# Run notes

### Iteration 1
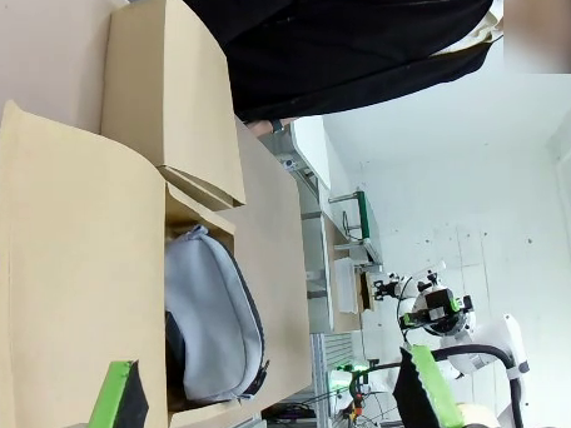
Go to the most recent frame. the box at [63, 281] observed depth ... 11.1 inches

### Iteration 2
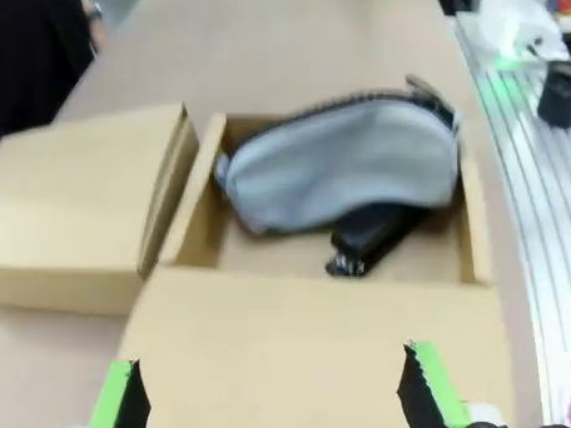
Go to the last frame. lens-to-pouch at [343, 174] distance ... 15.4 inches

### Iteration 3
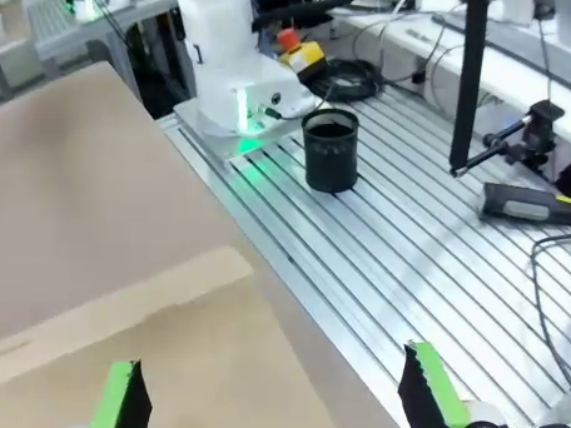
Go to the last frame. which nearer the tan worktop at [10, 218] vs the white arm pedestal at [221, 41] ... The tan worktop
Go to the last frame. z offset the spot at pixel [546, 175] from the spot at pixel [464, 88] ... 8.1 inches
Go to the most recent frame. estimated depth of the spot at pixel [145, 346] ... 13.7 inches
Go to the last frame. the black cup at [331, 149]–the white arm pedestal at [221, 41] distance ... 9.8 inches
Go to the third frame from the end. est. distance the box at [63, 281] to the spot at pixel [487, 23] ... 32.2 inches
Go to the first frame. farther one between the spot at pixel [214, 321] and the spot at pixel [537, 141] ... The spot at pixel [537, 141]
